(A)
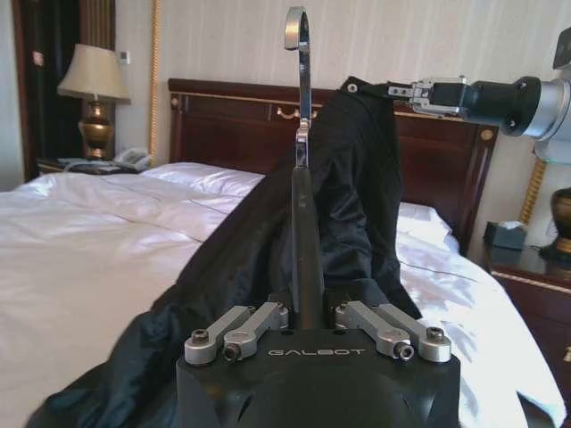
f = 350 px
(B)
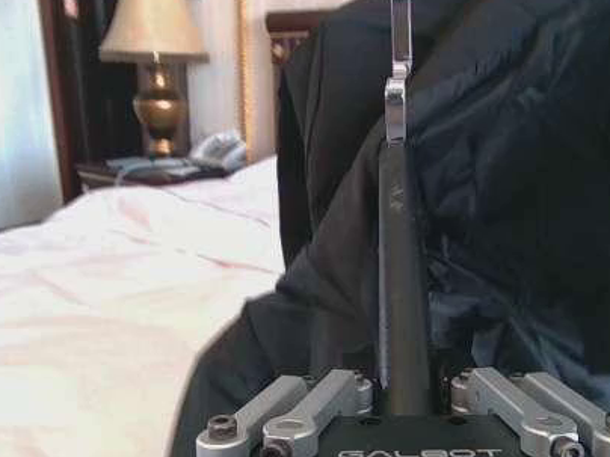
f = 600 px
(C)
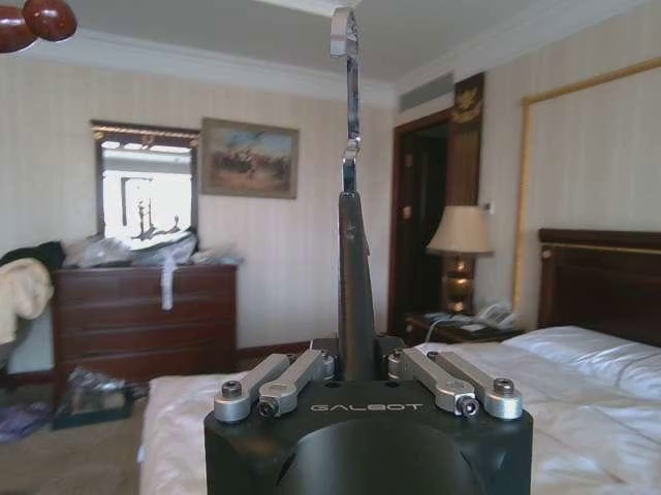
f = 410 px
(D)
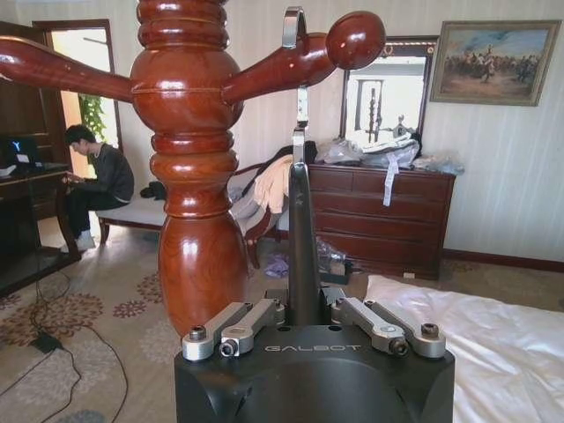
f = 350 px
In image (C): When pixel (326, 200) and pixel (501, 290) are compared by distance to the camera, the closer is pixel (501, 290).
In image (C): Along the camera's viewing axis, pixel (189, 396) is 1.4 m out.
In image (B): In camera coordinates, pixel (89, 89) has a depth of 3.6 m.
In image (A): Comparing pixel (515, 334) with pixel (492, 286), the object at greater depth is pixel (492, 286).
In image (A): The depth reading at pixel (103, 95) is 2.3 m.
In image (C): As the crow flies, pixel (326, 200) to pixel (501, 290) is 1.7 m.
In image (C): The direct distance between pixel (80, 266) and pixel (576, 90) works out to 3.2 m.
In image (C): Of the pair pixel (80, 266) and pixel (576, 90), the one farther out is pixel (80, 266).
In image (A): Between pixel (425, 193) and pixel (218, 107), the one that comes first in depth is pixel (425, 193).
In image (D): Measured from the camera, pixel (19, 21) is 3.8 m away.
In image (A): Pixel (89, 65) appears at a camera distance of 2.2 m.
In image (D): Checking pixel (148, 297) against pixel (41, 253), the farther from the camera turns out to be pixel (41, 253).
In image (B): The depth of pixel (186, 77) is 2.8 m.
